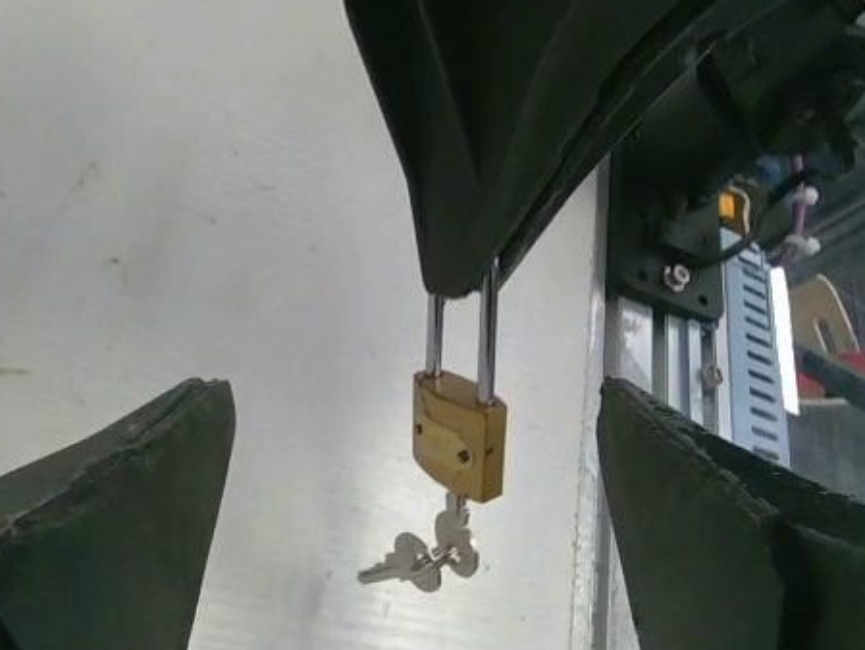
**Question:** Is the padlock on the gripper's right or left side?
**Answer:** Right

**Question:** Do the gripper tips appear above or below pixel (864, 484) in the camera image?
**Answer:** Above

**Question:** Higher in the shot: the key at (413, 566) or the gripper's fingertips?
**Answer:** The gripper's fingertips

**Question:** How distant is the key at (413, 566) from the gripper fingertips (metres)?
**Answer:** 0.093 m

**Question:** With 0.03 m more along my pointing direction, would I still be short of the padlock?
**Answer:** No

